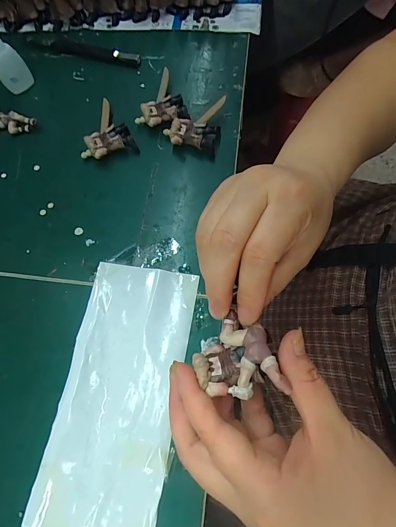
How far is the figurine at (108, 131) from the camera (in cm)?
35.4
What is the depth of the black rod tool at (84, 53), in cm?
41.5
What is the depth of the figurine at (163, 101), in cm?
36.9
